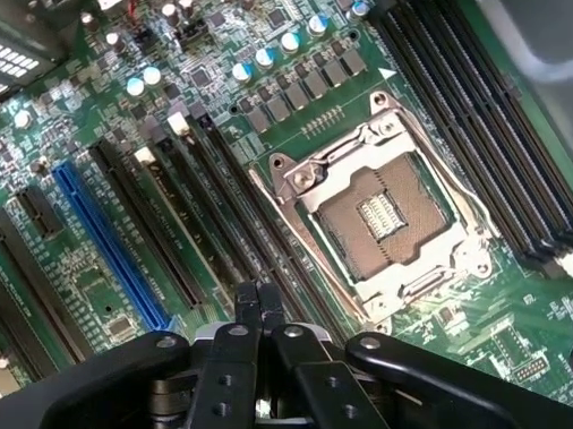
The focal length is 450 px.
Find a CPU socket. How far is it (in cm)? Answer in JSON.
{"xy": [387, 222], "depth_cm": 20.9}
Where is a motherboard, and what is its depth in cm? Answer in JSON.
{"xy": [309, 120], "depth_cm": 21.1}
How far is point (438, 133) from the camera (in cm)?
20.9
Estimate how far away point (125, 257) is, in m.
0.205
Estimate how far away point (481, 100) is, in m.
0.205
